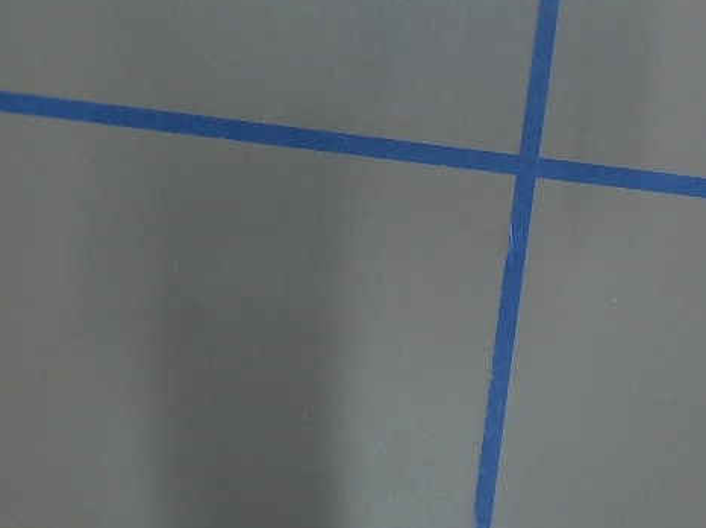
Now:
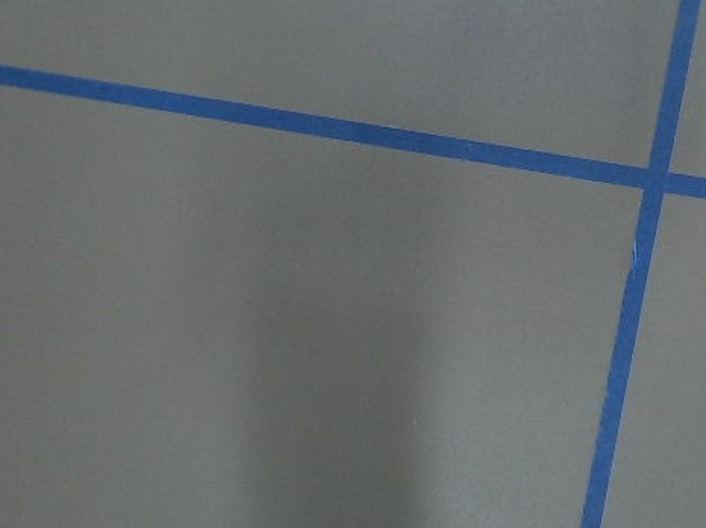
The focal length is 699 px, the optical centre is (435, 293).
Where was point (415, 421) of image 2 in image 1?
[306, 415]
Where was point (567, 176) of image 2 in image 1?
[442, 165]
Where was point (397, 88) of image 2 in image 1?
[269, 84]
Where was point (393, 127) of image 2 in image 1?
[266, 123]
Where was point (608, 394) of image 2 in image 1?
[494, 376]
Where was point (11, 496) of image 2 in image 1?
out of view
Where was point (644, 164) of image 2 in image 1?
[516, 150]
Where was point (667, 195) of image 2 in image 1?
[539, 180]
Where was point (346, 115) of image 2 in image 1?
[218, 113]
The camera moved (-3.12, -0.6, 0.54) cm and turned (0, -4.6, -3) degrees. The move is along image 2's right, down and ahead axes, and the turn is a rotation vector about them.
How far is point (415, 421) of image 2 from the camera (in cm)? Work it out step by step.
In image 1: (306, 415)
Lens distortion: small
Corrected for the turn = (306, 415) rotated by (0, 4.6, 3) degrees = (357, 408)
Parallax in x = 357 - 415 = -58 px
Pixels from centre = 357 - 435 = -78 px
Depth = (focal length * move right - pixels from centre * move ahead) / parallax = (699 * (-3.12) - (-78) * 0.54) / (-58) = (-2180.88 - (-42.12)) / (-58) = -2138.76 / (-58) = 36.9 cm
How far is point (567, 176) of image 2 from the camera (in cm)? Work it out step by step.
In image 1: (442, 165)
Lens distortion: small
Corrected for the turn = (442, 165) rotated by (0, 4.6, 3) degrees = (505, 166)
Parallax in x = 505 - 567 = -62 px
Pixels from centre = 505 - 435 = 70 px
Depth = (focal length * move right - pixels from centre * move ahead) / parallax = (699 * (-3.12) - 70 * 0.54) / (-62) = (-2180.88 - 37.8) / (-62) = -2218.68 / (-62) = 35.8 cm
